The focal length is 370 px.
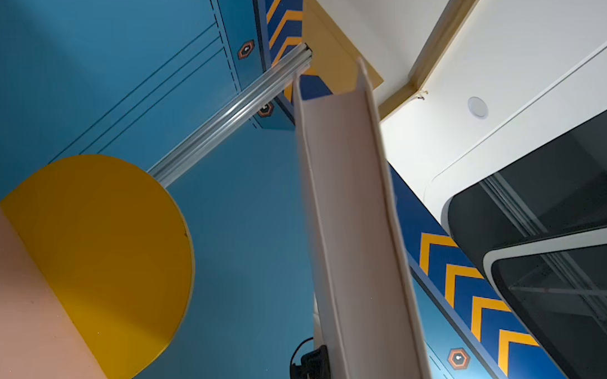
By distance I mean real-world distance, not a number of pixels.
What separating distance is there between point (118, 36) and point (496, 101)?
2.147 meters

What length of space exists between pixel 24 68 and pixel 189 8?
0.260m

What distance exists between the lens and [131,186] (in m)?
0.324

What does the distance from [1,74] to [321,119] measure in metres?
0.499

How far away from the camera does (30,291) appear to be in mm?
268

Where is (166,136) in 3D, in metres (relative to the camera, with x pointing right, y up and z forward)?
(-0.315, 0.111, 0.827)

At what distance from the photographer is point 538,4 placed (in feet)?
5.827

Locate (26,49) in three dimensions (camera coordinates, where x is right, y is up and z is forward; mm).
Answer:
(-349, 165, 441)

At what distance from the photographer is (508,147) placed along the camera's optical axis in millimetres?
2394

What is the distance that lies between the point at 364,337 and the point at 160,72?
652 millimetres

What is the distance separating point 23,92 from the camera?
47.9 centimetres

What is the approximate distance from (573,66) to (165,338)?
1.998 metres

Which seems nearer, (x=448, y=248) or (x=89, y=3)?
(x=89, y=3)

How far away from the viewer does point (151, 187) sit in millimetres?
325

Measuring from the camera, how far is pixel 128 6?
1.691 ft

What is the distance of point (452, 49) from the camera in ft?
7.537

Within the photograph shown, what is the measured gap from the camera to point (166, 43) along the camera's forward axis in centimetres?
61.7

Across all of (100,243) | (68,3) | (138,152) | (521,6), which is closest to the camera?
(100,243)

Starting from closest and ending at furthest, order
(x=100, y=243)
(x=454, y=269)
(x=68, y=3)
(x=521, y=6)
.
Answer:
(x=100, y=243) < (x=68, y=3) < (x=454, y=269) < (x=521, y=6)

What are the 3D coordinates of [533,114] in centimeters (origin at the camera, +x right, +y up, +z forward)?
(109.0, 32.1, 211.9)

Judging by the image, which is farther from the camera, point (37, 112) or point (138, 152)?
point (138, 152)

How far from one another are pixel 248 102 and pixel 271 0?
0.765ft

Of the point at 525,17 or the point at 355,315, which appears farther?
the point at 525,17
